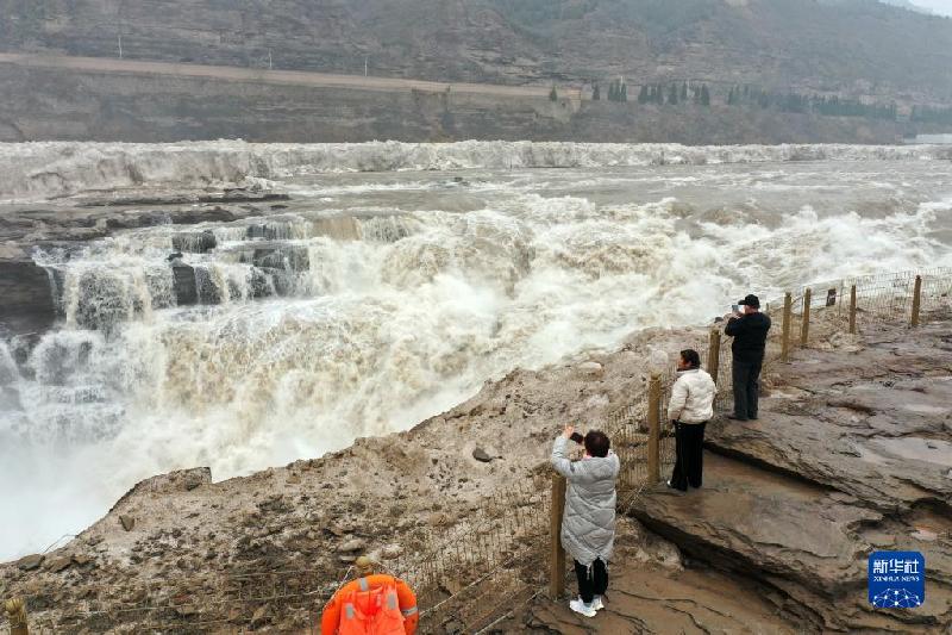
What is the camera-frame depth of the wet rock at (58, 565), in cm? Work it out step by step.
Opposite edges: (48, 569), (71, 557)
Real size across the view ≈ 23.7 cm
Size in pixels = √((71 − 48)² + (569 − 557)²) = 26 px
Focal length ≈ 690 px
Distance = focal length × real size ÷ size in pixels = 690 × 23.7 ÷ 26 = 629.0 cm
